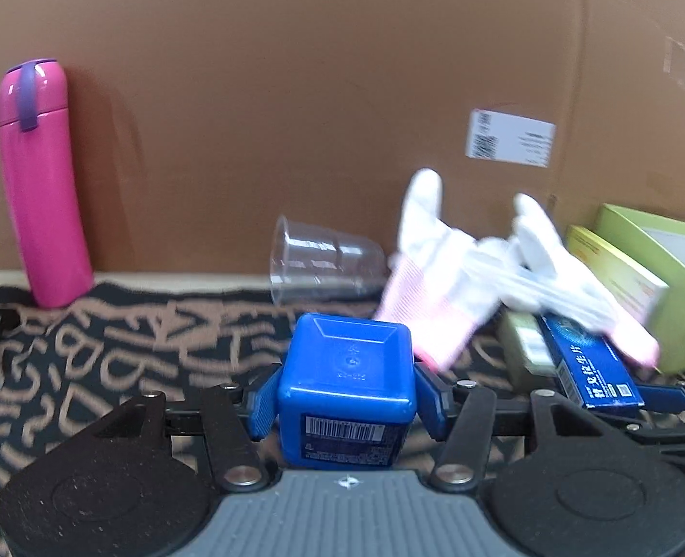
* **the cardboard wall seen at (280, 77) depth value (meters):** 0.212
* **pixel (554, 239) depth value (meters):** 0.245
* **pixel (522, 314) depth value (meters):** 0.226
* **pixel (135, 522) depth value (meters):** 0.042
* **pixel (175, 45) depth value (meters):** 0.189
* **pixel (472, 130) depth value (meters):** 0.240
